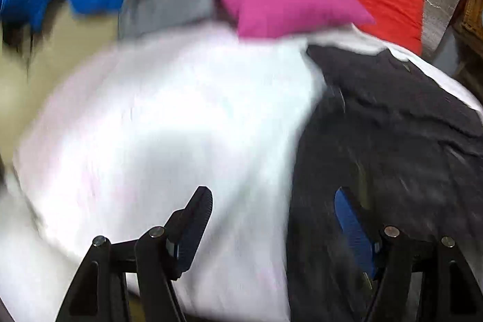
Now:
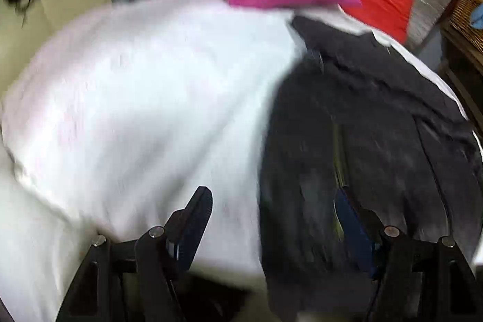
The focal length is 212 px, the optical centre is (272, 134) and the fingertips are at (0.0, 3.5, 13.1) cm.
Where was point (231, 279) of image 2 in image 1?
out of view
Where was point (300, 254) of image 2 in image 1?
[326, 311]
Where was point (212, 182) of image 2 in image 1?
[238, 242]
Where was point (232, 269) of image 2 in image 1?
[259, 320]
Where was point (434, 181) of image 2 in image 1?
[463, 212]
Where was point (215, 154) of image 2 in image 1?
[238, 219]
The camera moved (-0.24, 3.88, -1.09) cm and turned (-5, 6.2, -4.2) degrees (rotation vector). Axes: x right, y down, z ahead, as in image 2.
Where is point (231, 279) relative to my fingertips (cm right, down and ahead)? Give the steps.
Same point in image 1: out of view, so can't triangulate
Depth ≈ 15.6 cm
Right of the camera ≈ -3.7 cm
Down from the camera ≈ 13.0 cm
From the fingertips = (right, down, depth) - fingertips = (-3.7, 13.0, 15.6) - (0.0, 3.5, 13.1) = (-3.7, 9.5, 2.5) cm
Between the fingers? no
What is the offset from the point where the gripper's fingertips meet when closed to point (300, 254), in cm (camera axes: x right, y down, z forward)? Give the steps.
Same point in image 1: (326, 311)
Lens distortion: too large to triangulate
Depth ≈ 16.0 cm
Right of the camera ≈ 2.4 cm
Down from the camera ≈ 10.4 cm
From the fingertips = (right, down, depth) - fingertips = (2.4, 10.4, 16.0) - (0.0, 3.5, 13.1) = (2.4, 6.9, 2.9) cm
Between the fingers? no
